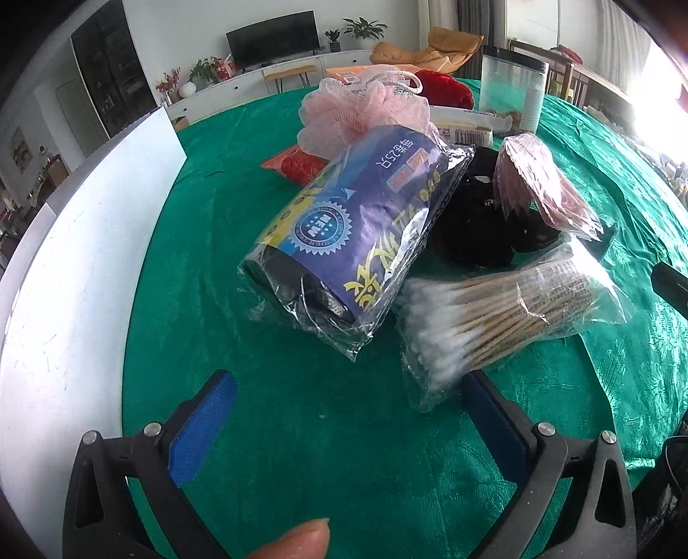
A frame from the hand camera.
Operator: How far away from the viewer does the green table seen at (301, 430) sit? Measure in inches. Number only.
Robot: 4.1
Operator: I'd like the distance from the camera to the pink packet seen at (538, 185). Measure in inches. Number only.
Robot: 3.1
Operator: camera-to-surface at (230, 191) minus camera-to-blue plastic-wrapped roll seen at (357, 241)? Measure in inches. Number only.
Robot: 4.8
Operator: Work out which of the surface at (301, 255) and the pink bath puff seen at (361, 112) is closer to the camera.
Robot: surface at (301, 255)
